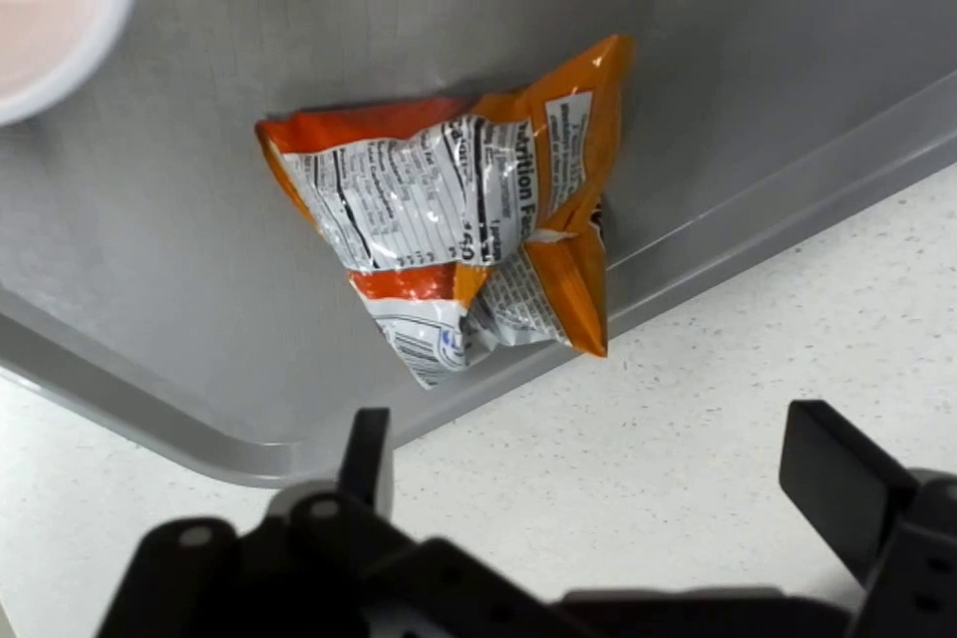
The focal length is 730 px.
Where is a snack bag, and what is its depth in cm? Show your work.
Pixel: (447, 185)
Edge pixels: (447, 99), (506, 344)
Size in the image = sqrt((506 - 447)^2 + (344 - 99)^2) = 252 px
Actual size ≈ 8.0 cm
Depth = focal length * actual size / size in the image = 730 * 8.0 / 252 = 23.2 cm
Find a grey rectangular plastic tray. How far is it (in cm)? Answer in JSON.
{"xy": [101, 250], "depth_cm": 28.4}
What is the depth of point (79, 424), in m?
0.375
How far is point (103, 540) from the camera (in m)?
0.468
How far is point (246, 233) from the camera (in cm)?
27.6
